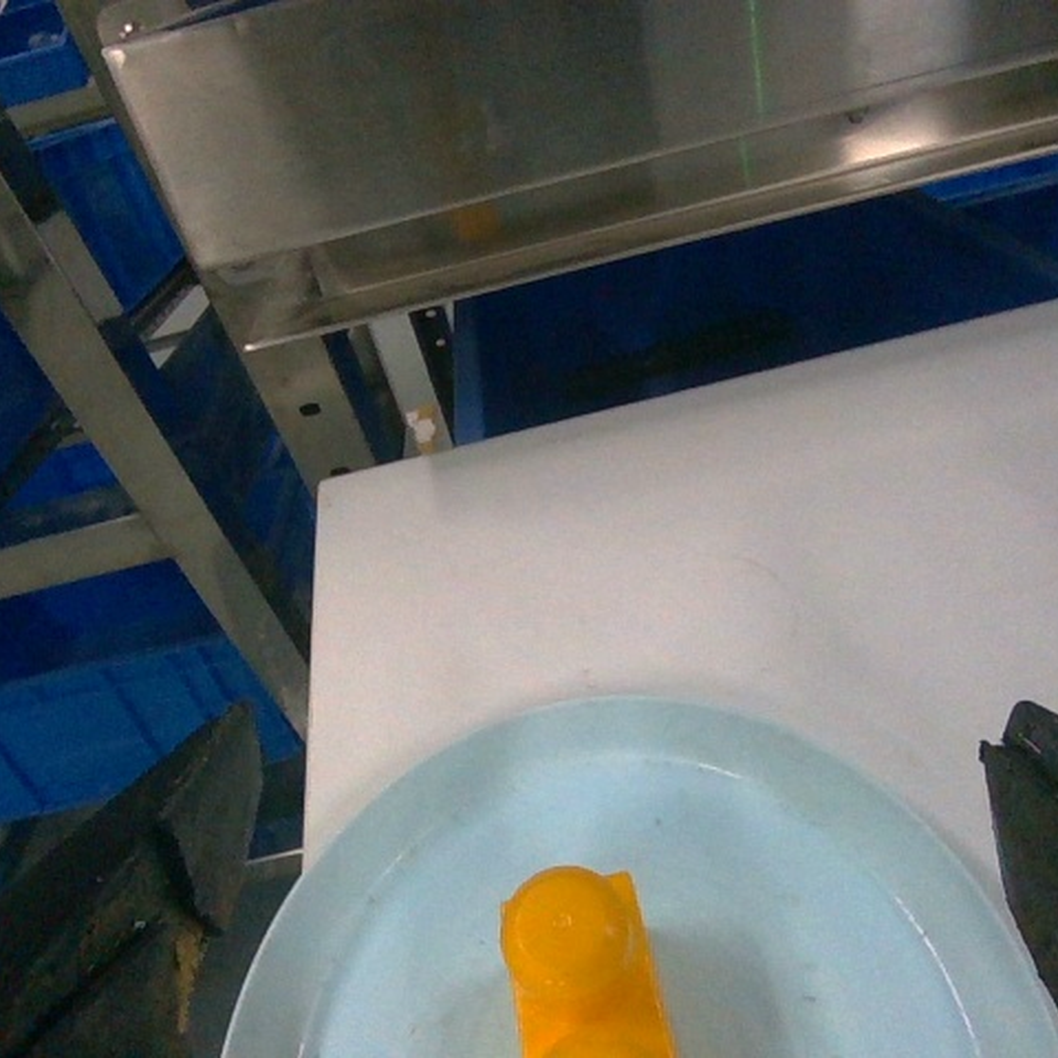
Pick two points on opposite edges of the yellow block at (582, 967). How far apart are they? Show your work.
Real size ~ 2.8 cm
Endpoints: (511, 981), (650, 955)
Apparent size = sqrt((650 - 511)**2 + (981 - 955)**2) = 141 px
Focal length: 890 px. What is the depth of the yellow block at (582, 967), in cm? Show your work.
Depth = focal length * real size / apparent size = 890 * 2.8 / 141 = 17.7 cm
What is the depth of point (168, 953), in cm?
8.1
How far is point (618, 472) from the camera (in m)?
0.358
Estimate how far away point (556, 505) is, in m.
0.350
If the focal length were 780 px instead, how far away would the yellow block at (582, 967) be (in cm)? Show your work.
Depth = focal length * real size / apparent size = 780 * 2.8 / 141 = 15.5 cm
